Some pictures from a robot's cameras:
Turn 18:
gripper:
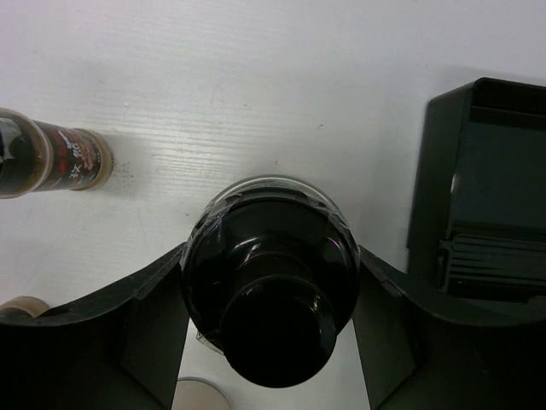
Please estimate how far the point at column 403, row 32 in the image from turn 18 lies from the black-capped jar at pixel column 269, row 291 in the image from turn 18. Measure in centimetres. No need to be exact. 22
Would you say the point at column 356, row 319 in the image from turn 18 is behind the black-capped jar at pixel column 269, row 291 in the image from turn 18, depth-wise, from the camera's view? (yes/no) yes
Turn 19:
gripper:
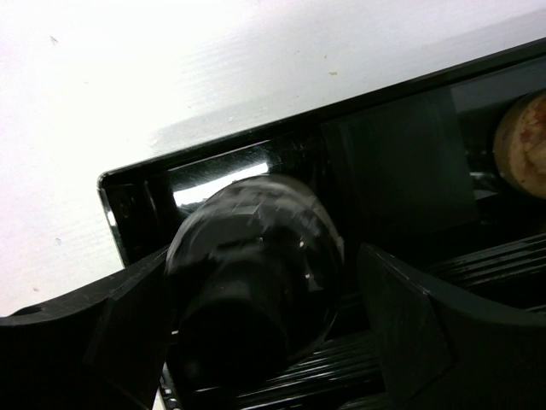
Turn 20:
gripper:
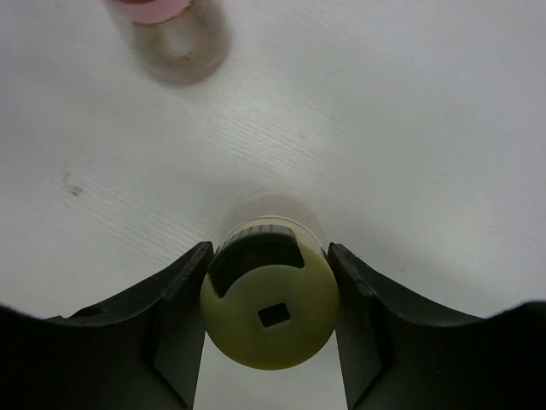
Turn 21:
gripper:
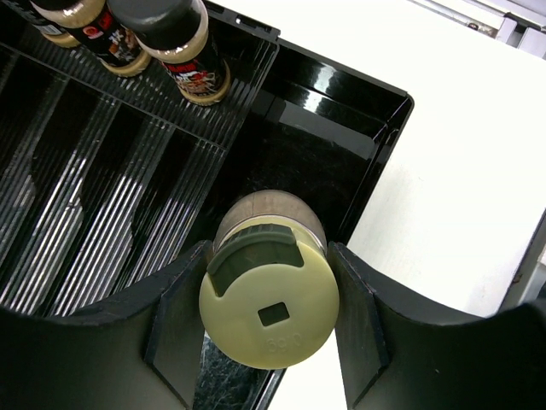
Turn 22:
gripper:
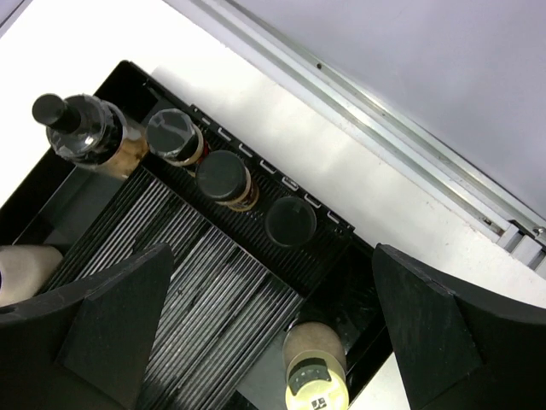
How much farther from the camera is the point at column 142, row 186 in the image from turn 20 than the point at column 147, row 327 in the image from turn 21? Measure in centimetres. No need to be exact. 15
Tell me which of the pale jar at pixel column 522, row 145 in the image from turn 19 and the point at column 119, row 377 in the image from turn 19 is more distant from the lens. pale jar at pixel column 522, row 145 in the image from turn 19
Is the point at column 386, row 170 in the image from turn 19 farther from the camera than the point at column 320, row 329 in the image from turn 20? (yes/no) yes
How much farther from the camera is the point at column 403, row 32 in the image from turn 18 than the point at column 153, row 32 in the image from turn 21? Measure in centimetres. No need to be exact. 7
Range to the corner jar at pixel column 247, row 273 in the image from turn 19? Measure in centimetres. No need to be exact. 8
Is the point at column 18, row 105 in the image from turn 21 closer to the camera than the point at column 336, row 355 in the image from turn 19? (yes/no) no
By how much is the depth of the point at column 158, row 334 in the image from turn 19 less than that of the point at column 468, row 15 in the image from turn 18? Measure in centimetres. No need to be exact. 11
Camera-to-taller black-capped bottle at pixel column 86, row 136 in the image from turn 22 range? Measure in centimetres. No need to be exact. 27
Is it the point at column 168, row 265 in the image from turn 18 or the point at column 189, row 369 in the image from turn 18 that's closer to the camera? point at column 168, row 265 in the image from turn 18
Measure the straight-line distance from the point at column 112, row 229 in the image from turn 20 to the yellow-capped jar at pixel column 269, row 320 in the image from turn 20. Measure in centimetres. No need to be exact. 16
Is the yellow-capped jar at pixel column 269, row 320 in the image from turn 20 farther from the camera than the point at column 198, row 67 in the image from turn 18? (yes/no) no
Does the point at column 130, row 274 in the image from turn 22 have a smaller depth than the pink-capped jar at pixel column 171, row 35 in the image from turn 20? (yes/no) yes
